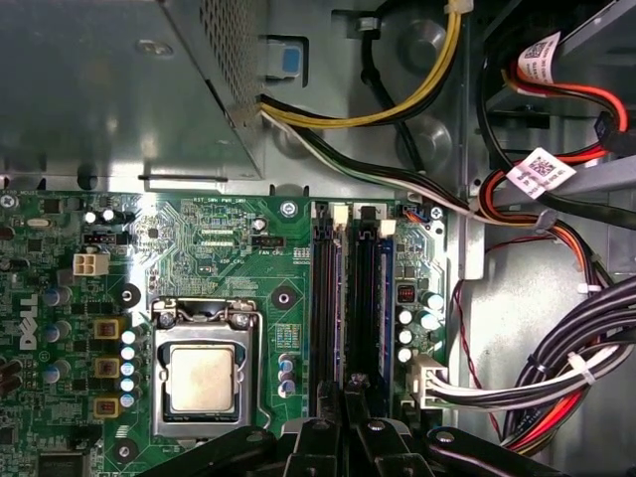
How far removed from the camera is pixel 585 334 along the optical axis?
0.474 feet

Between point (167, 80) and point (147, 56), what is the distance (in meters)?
0.01

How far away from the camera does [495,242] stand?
0.691 feet

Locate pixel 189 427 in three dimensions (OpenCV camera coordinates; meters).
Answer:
(-0.060, 0.087, 0.185)

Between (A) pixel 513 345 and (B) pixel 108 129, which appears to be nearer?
(B) pixel 108 129

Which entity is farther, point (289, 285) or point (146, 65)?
point (289, 285)

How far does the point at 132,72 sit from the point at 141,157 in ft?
0.28

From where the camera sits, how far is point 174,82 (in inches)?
3.05

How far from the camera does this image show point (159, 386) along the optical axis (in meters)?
0.18

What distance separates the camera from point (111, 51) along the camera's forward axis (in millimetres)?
64

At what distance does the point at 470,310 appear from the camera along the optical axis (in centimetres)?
21.0

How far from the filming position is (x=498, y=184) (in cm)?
16.8

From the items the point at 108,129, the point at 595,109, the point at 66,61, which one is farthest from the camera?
the point at 595,109

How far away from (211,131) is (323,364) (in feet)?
0.38

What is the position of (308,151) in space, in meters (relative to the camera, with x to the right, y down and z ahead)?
(-0.004, -0.047, 0.201)

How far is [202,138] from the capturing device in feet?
0.40

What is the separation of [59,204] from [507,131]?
0.23 meters

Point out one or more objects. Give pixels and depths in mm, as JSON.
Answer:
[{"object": "similar strip", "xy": [387, 299], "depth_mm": 181}, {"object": "power supply", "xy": [110, 89], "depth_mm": 82}, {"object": "green motherboard", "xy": [230, 258], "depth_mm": 191}, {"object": "CPU socket", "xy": [204, 378], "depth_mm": 185}]
